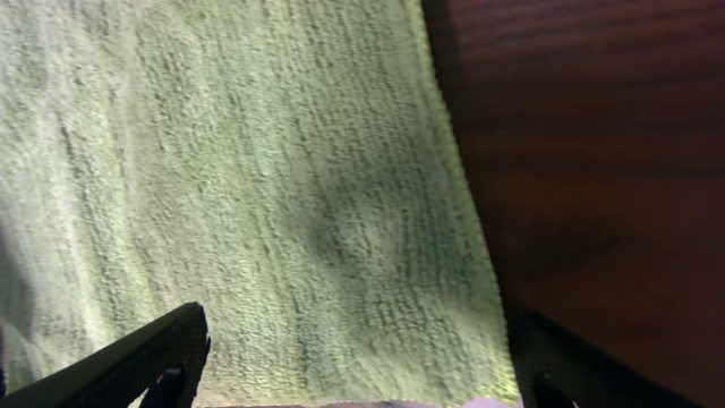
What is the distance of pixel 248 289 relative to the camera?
5.28 inches

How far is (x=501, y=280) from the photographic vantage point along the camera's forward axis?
3.71 inches

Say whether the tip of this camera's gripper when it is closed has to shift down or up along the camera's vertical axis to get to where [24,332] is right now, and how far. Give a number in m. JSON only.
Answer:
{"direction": "down", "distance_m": 0.046}

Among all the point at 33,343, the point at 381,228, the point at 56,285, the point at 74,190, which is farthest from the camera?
the point at 33,343

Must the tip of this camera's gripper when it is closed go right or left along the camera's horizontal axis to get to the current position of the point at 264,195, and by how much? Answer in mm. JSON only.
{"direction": "left", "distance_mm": 32}

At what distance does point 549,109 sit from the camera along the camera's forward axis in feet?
0.276

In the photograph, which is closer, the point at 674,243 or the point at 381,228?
the point at 674,243

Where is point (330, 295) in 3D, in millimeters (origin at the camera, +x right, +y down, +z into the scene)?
(-9, 30, 118)

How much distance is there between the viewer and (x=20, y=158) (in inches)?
7.75

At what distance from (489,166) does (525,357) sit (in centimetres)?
4.9

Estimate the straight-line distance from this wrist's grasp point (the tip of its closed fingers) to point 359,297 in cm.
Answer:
1.9

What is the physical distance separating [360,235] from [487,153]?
0.140 feet

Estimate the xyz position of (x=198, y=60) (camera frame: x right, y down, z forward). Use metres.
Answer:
(-0.057, -0.050, 0.130)

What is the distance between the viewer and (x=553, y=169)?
0.085 m

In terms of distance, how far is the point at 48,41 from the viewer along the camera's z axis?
170mm

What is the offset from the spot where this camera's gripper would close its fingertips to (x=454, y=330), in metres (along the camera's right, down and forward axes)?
(0.026, 0.000, 0.006)

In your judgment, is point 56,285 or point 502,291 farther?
point 56,285

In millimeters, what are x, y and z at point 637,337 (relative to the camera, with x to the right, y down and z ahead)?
(63, 31, 83)

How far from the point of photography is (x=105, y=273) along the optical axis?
175mm

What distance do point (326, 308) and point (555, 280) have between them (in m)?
0.068

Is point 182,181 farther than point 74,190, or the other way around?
point 74,190

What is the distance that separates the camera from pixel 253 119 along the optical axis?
12.2 centimetres

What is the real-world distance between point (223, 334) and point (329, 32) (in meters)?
0.117

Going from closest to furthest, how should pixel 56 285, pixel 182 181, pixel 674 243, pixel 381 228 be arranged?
1. pixel 674 243
2. pixel 381 228
3. pixel 182 181
4. pixel 56 285

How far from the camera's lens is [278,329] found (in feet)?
0.426

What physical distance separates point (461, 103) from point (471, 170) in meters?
0.017

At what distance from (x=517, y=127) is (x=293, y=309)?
0.090 m
